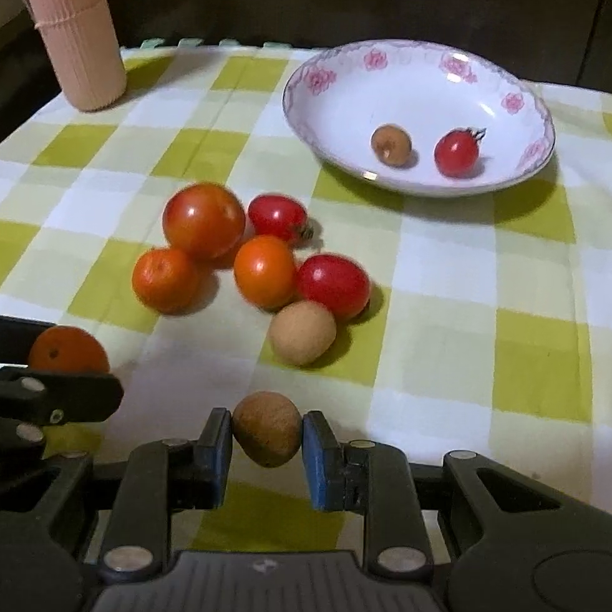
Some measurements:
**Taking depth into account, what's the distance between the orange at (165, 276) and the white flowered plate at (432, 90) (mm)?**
252 mm

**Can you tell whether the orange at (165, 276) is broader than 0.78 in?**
yes

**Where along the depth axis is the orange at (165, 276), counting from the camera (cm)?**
21.9 cm

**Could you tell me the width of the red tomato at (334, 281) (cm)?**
2.5 cm

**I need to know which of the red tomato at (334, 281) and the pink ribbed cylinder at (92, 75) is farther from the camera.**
the pink ribbed cylinder

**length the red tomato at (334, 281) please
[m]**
0.035 m

